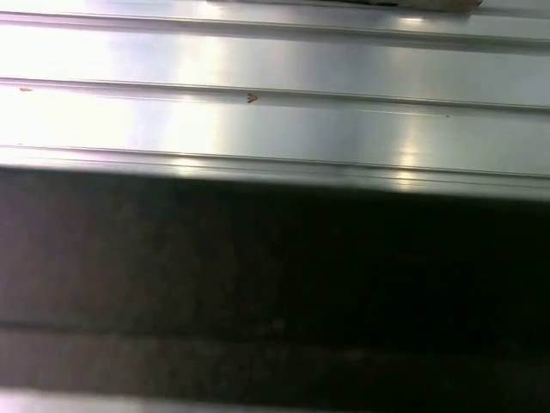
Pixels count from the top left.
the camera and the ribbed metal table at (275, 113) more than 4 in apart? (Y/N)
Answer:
Y
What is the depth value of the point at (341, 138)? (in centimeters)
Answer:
19.9 cm, roughly.
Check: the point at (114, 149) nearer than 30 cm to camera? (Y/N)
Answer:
Y
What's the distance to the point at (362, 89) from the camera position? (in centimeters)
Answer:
It's roughly 20.0 cm from the lens.
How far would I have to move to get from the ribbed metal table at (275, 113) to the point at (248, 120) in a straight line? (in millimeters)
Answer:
I get 16 mm.
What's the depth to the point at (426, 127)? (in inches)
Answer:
The depth is 7.8 in.
